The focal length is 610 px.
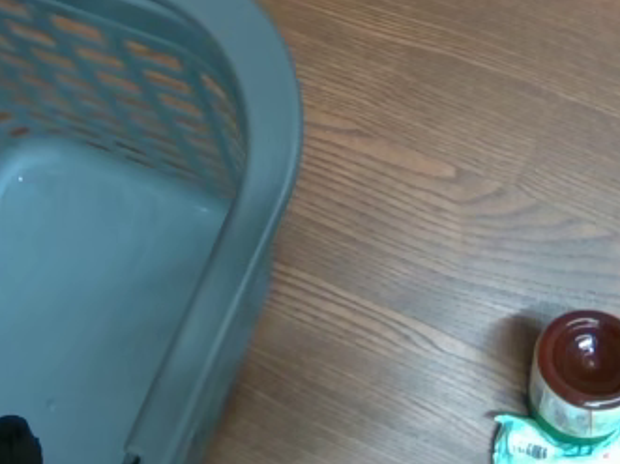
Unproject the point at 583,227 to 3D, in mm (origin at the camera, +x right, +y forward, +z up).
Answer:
(211, 454, 4)

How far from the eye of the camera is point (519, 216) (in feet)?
1.510

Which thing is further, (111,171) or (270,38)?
(111,171)

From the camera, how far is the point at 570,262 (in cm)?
45.0

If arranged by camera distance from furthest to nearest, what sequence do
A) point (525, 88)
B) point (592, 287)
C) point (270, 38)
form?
point (525, 88)
point (592, 287)
point (270, 38)

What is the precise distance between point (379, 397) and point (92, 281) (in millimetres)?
227

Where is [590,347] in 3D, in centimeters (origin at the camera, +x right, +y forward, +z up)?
(17.1, 35.7, -7.0)

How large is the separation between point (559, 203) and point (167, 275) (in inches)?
11.88

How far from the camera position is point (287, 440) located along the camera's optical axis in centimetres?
44.6

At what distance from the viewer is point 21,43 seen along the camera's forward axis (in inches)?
11.87

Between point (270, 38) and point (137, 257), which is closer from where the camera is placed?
point (270, 38)

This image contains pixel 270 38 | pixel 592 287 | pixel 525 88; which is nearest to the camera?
pixel 270 38

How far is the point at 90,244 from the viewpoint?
0.463 meters

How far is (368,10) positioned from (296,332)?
27.0 centimetres

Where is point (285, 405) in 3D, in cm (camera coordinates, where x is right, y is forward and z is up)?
(-1.7, 45.1, -12.8)

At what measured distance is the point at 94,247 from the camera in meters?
0.463

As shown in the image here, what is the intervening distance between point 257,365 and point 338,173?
0.160 metres

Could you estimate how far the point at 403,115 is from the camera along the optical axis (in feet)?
1.589

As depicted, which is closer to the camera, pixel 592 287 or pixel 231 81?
pixel 231 81

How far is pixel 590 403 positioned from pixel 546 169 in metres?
0.197

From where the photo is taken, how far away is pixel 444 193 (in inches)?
18.48

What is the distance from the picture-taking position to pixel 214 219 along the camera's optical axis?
0.456 meters

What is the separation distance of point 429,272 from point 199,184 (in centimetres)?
18.2
